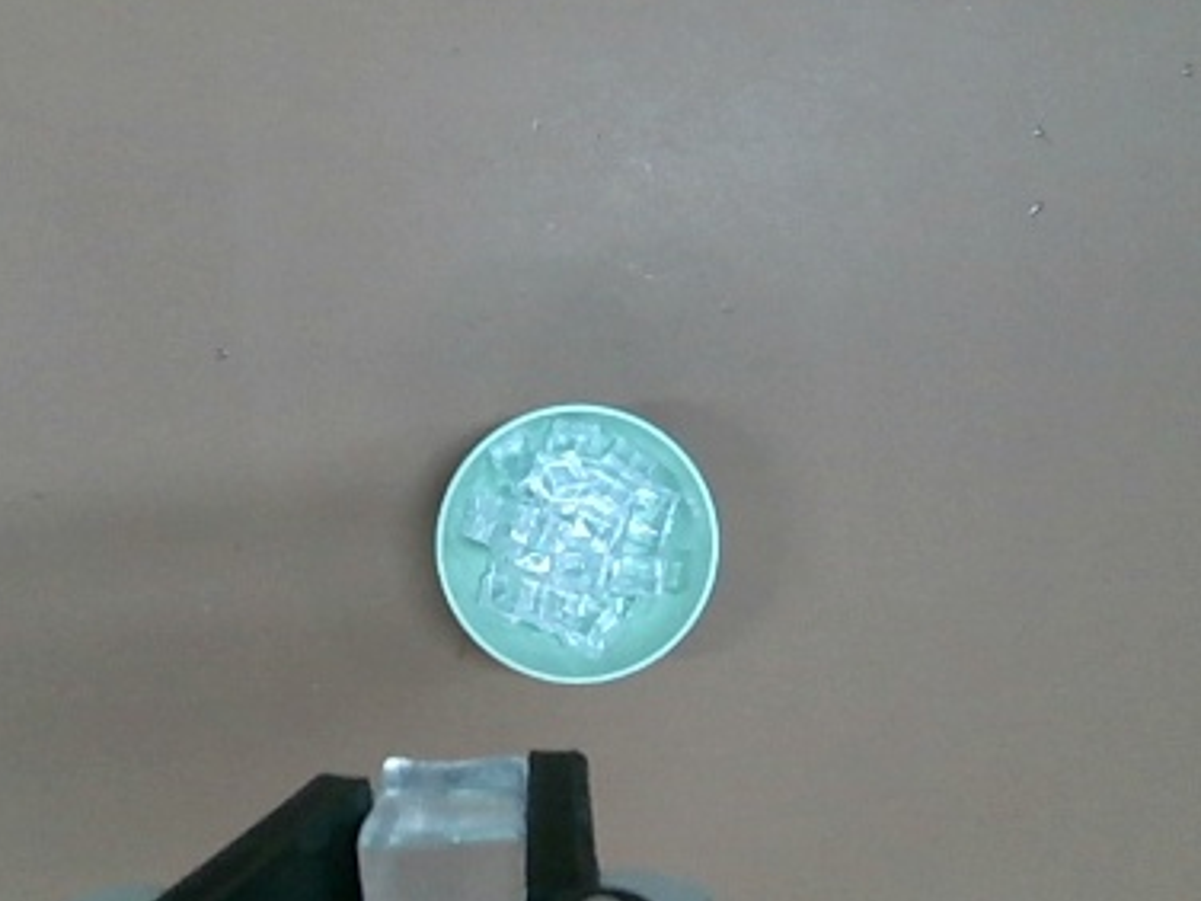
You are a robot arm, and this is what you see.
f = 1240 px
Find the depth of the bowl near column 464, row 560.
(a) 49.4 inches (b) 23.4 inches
b
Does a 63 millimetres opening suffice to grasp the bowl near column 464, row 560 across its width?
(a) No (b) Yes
a
